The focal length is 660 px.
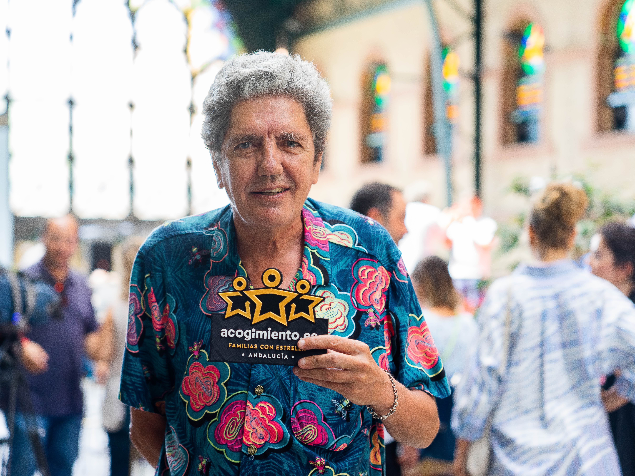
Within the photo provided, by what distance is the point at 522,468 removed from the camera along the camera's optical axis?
2554 millimetres

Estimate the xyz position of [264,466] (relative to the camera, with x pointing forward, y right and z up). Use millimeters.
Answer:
(1311, -104, -453)

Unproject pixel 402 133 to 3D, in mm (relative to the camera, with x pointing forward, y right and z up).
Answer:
(12912, 1661, 2053)

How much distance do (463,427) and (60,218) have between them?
2.88 metres

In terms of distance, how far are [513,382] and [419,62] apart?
10.7 m

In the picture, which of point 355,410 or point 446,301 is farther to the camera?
point 446,301

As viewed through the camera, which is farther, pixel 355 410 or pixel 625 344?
pixel 625 344

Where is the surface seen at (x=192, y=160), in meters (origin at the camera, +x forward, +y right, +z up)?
(16.07, -3.04, 1.88)

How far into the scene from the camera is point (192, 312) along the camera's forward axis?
1.40m

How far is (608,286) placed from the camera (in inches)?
105

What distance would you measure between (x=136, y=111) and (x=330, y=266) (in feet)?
50.0

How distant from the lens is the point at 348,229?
149 cm

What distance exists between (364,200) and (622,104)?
7.77 metres

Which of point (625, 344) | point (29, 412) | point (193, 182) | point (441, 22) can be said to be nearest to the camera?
point (625, 344)

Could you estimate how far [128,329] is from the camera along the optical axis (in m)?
1.46

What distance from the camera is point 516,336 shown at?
273 centimetres

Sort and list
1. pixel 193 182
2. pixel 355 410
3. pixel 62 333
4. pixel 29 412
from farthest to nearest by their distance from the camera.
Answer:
1. pixel 193 182
2. pixel 62 333
3. pixel 29 412
4. pixel 355 410

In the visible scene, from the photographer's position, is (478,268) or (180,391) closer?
(180,391)

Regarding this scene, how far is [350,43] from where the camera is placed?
1409cm

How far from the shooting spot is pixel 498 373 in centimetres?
269

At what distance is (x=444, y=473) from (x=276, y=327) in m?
2.97

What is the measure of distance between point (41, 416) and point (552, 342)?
115 inches

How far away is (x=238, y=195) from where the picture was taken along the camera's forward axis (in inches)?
53.5
